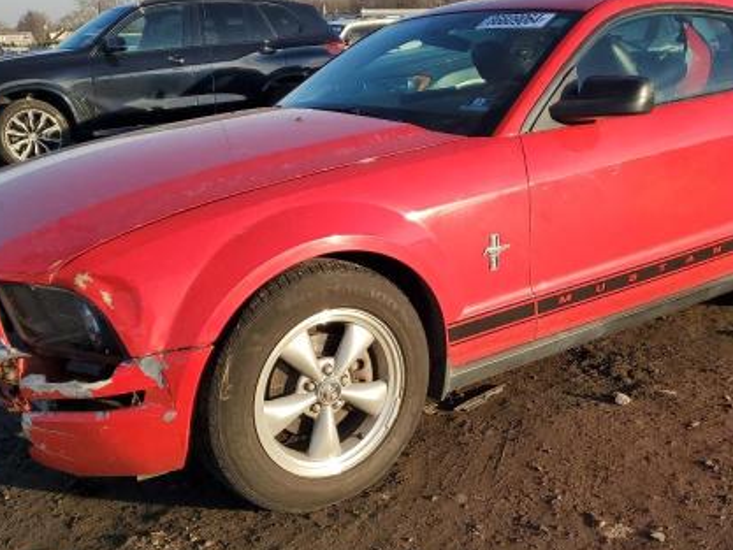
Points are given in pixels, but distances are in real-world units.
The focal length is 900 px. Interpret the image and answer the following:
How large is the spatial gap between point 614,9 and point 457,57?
0.66 m

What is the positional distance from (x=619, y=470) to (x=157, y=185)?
182 centimetres

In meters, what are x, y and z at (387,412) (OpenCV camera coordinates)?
(0.07, 0.46, 2.99)

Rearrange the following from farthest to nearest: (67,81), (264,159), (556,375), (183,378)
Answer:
(67,81)
(556,375)
(264,159)
(183,378)

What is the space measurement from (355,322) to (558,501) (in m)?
0.88

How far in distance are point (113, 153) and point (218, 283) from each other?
1.05 m

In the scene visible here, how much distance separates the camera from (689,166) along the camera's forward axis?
3574 millimetres

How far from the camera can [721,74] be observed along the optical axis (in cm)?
388

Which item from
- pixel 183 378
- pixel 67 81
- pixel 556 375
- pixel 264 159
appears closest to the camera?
pixel 183 378

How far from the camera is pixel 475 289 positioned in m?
3.08

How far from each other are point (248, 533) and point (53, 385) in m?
0.74

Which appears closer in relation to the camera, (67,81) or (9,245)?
(9,245)

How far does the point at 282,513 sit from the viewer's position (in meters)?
2.88

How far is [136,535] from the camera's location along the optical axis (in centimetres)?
283

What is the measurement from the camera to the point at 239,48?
31.5 ft

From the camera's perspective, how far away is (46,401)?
265 cm

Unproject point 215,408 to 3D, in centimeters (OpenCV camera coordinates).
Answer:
(-44, 39, 263)

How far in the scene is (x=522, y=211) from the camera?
123 inches

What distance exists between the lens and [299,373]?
2.82m

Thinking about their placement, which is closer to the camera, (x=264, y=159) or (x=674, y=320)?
(x=264, y=159)

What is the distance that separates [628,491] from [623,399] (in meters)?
0.70

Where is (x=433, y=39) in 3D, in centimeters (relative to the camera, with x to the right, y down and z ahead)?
(30, -104, 398)

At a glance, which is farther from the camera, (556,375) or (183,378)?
(556,375)
